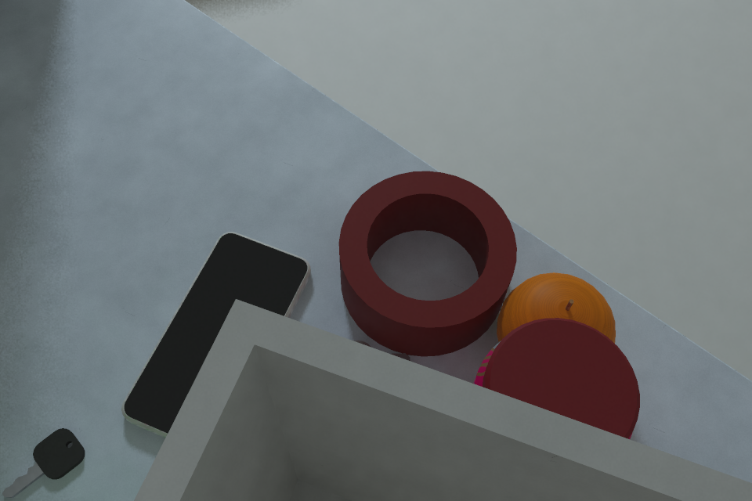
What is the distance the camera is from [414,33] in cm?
171.0

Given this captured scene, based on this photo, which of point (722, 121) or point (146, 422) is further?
point (722, 121)

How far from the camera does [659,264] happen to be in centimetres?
145.4

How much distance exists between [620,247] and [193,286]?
1.103 meters

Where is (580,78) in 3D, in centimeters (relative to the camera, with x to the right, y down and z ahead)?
(42.6, -35.7, 165.8)

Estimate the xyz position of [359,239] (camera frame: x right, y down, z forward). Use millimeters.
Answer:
(-11, -7, 498)

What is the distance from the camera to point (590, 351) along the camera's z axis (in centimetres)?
37.5

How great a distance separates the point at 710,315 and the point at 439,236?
3.345 ft

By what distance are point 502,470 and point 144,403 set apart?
26.4 cm

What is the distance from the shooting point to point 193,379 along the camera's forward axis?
1.624ft

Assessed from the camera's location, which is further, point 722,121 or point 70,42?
point 722,121

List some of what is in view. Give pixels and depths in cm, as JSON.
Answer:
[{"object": "key", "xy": [50, 460], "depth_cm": 47.4}]

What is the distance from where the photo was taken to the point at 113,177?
0.574 meters

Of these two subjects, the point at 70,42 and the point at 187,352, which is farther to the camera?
the point at 70,42

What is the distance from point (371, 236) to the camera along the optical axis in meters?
0.518

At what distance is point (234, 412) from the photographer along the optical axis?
0.935ft

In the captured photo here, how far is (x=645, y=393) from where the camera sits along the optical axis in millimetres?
504

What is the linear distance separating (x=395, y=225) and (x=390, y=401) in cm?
27.0
